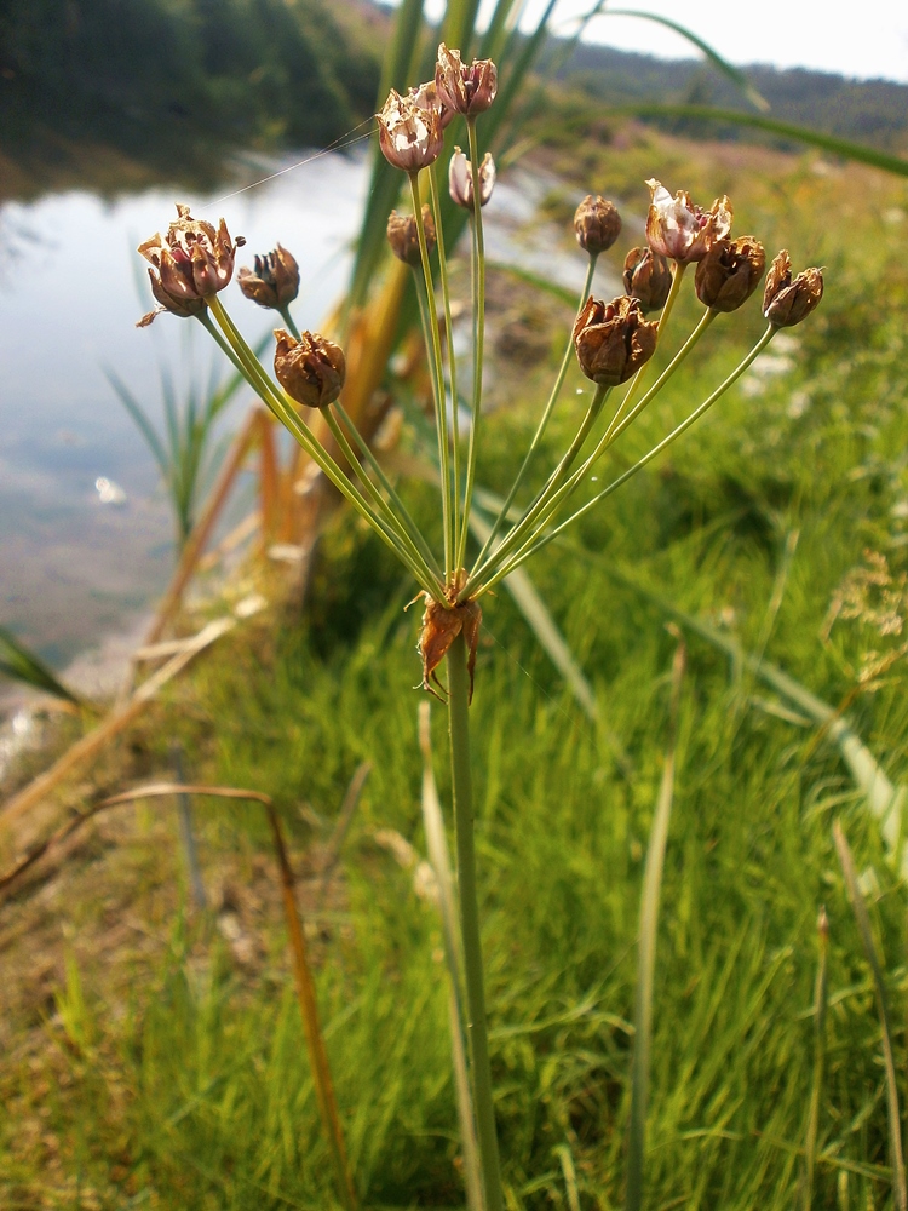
how about the green stem seen at 478,334, is it farther than 40 centimetres from the camera
Return a boolean.
Answer:
false
how about point 443,592, is it farther than 10 centimetres from the camera
Return a boolean.
Answer:
true
how about point 308,371, is it farther than 31 centimetres from the camera
Return a boolean.
Answer:
false
how about point 287,377, is it farther than 37 centimetres from the camera
Return a boolean.
Answer:
false
how about point 716,244, is it farther than 40 centimetres from the camera
Return a boolean.
Answer:
false
